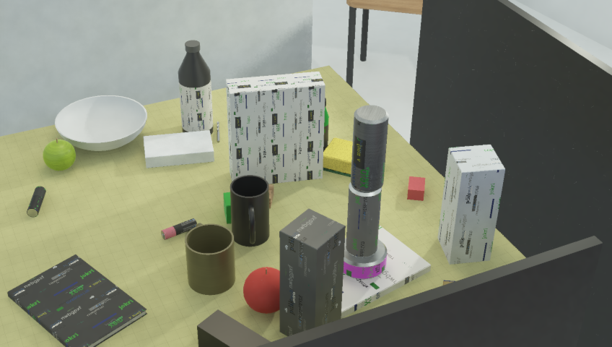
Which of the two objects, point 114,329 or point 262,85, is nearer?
point 114,329

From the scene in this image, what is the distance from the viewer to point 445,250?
1.607 metres

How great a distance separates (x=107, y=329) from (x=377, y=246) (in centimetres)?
45.8

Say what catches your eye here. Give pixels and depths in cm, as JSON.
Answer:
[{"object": "book", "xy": [76, 303], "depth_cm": 148.3}, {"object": "bottle", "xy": [195, 90], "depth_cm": 184.3}]

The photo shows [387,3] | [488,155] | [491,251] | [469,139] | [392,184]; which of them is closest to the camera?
[488,155]

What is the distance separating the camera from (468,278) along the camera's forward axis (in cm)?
135.3

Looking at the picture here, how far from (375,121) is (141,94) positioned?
0.913 m

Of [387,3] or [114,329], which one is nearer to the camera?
[114,329]

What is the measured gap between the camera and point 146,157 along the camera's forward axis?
180.6 cm

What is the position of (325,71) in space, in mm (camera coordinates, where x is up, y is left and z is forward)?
(239, -47, 2156)

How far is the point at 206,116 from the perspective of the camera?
1.890 meters

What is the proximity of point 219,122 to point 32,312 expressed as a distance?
0.651m

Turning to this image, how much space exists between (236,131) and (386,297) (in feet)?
1.396

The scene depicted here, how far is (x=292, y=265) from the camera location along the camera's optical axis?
53.24 inches

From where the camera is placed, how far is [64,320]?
57.16 inches

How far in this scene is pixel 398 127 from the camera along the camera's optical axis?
363.7 centimetres

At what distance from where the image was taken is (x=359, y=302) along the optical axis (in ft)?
4.895

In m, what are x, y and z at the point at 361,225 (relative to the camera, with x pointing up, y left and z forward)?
(-0.084, -0.090, 1.484)
